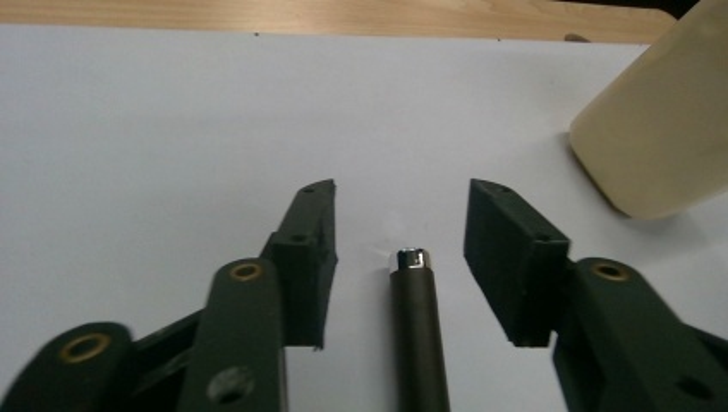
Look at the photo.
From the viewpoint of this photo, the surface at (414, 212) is 7.7 in away.
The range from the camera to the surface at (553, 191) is 9.1 in.
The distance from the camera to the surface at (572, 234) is 8.6 in.
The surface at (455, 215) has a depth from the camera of 7.9 in.
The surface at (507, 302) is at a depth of 3.3 in.
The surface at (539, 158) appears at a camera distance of 9.6 in.
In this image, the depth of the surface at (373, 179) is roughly 7.8 in.
